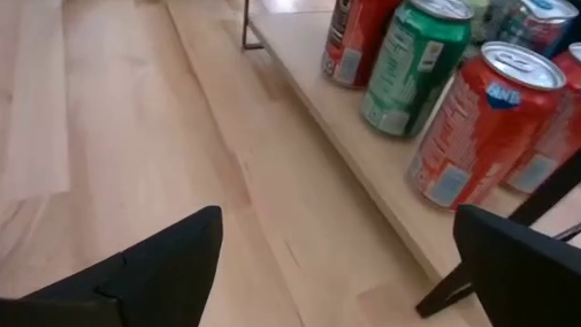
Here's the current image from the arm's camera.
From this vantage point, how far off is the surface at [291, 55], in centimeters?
43.0 cm.
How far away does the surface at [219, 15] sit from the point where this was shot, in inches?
22.5 in.
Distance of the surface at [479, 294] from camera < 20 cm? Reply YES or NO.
YES.
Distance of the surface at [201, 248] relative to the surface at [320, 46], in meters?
0.403 m.
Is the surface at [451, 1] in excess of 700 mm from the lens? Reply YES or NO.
NO.
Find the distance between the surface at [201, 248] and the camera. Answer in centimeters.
9.2 cm.
